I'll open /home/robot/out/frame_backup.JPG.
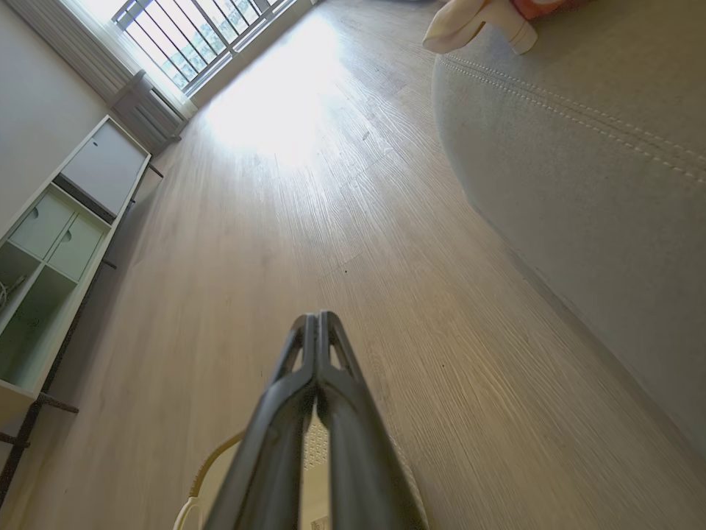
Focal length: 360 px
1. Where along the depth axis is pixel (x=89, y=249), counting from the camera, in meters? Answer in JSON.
{"answer_m": 1.5}
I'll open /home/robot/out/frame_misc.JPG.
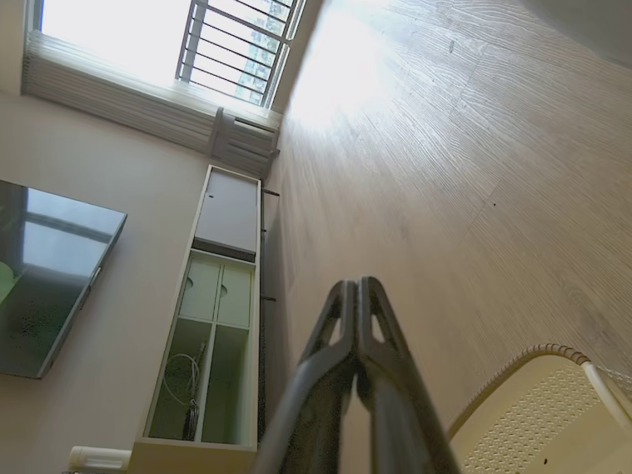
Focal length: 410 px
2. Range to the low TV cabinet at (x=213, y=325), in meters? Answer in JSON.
{"answer_m": 1.7}
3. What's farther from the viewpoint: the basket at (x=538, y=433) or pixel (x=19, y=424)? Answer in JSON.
{"answer": "pixel (x=19, y=424)"}
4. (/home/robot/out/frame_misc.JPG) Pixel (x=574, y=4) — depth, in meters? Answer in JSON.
{"answer_m": 0.3}
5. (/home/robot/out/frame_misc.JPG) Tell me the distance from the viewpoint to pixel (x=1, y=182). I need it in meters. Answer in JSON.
{"answer_m": 2.4}
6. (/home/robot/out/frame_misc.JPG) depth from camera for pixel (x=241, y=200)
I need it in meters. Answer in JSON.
{"answer_m": 2.6}
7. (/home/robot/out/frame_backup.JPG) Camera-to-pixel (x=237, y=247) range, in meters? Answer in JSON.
{"answer_m": 1.2}
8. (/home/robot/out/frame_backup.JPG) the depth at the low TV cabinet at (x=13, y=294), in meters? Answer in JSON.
{"answer_m": 1.2}
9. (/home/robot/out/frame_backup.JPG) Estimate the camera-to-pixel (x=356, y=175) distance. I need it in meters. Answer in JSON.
{"answer_m": 1.0}
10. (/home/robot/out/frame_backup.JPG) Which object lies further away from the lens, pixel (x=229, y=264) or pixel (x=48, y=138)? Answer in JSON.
{"answer": "pixel (x=48, y=138)"}
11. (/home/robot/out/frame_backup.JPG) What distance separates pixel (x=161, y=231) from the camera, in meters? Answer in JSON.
{"answer_m": 1.8}
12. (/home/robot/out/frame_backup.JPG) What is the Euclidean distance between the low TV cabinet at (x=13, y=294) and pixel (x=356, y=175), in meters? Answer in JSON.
{"answer_m": 1.4}
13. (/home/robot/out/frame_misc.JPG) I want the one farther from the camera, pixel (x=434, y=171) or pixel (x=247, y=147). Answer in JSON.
{"answer": "pixel (x=247, y=147)"}
